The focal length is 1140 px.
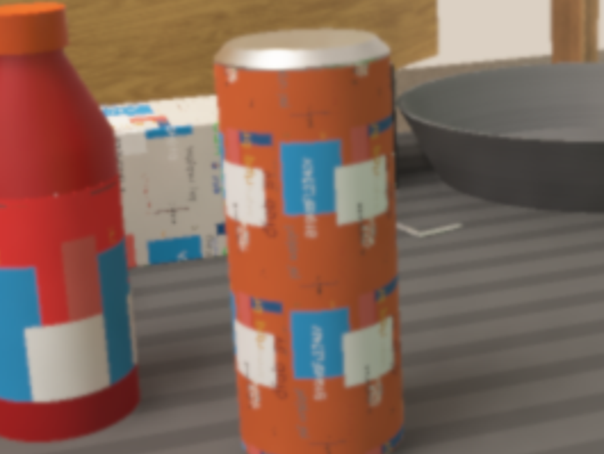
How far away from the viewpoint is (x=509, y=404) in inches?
15.66

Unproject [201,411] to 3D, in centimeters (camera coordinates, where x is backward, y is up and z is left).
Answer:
(-40.8, -6.5, 3.5)

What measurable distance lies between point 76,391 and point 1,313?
0.119 feet

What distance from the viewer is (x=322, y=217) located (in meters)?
0.328

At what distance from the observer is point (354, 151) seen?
32.6 cm

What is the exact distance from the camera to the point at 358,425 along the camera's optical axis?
35.0cm

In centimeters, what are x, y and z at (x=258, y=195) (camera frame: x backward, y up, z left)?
(-33.0, 0.9, 1.2)

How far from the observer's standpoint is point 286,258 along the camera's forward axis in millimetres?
333

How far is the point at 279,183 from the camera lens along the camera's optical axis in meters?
0.326

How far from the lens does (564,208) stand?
605 mm

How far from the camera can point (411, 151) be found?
0.754 metres

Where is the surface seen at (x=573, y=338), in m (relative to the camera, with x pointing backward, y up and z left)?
(-0.448, -0.044, -0.107)

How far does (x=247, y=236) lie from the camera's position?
0.338 meters
